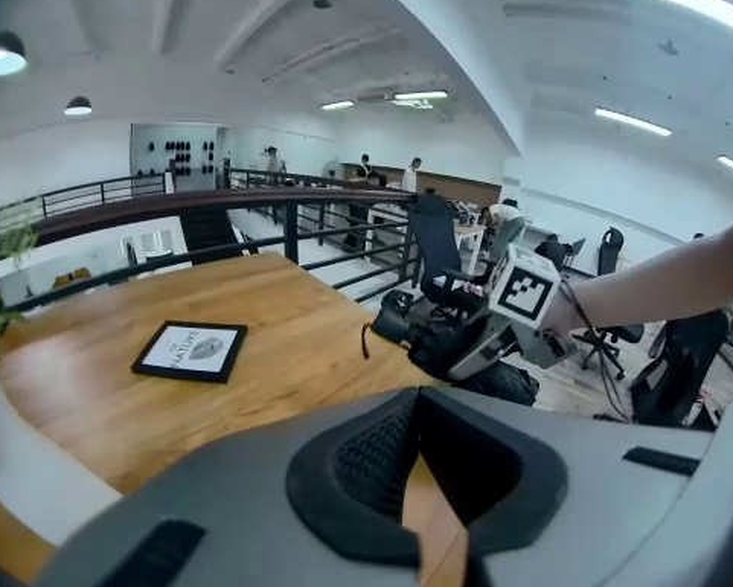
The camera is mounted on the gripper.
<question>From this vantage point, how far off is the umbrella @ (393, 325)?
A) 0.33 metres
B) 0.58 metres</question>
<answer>A</answer>
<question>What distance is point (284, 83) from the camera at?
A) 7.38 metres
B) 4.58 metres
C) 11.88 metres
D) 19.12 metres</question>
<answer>B</answer>
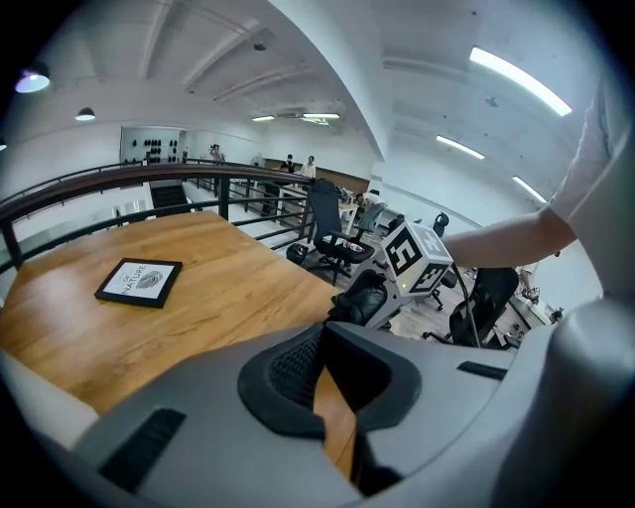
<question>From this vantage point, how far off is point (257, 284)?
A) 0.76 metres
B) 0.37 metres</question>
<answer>B</answer>
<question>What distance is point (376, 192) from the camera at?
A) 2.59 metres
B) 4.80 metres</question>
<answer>B</answer>
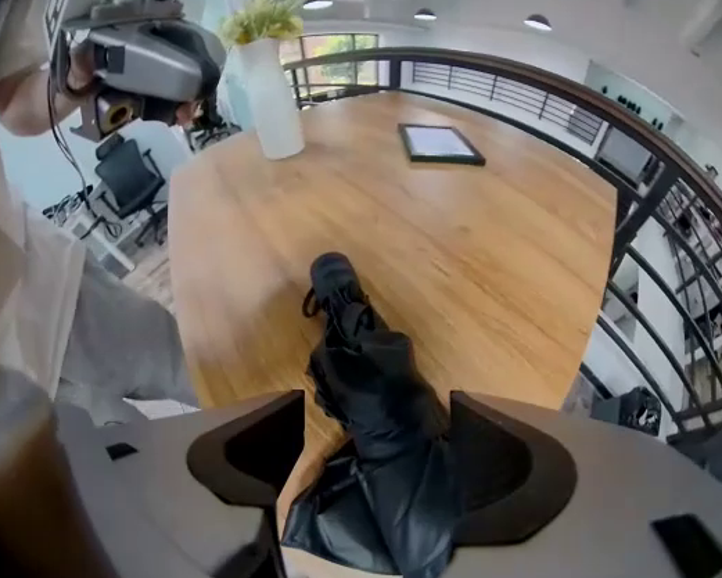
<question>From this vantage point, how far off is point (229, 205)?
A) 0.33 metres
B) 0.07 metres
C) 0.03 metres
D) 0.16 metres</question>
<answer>A</answer>
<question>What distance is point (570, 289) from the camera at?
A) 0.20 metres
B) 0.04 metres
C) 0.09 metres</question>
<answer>A</answer>
